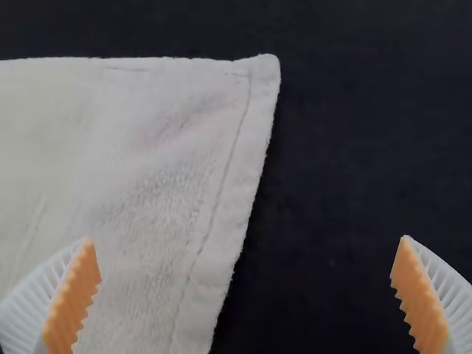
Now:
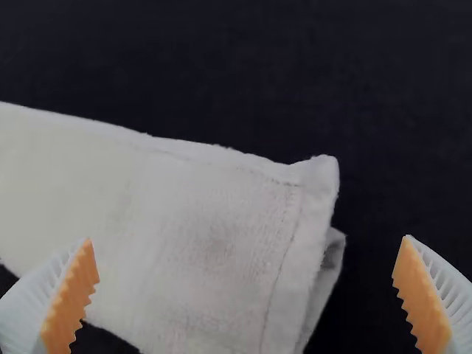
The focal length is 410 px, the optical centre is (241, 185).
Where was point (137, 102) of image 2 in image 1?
out of view
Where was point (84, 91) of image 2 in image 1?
out of view
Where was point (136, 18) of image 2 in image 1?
out of view
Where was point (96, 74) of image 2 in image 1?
out of view
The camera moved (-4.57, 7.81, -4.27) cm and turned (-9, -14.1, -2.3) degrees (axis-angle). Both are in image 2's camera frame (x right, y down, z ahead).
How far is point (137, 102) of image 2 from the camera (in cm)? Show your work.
Same point in image 1: out of view, so can't triangulate
Estimated depth: about 24.2 cm
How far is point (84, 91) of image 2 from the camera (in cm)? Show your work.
Same point in image 1: out of view, so can't triangulate
Estimated depth: about 26.0 cm
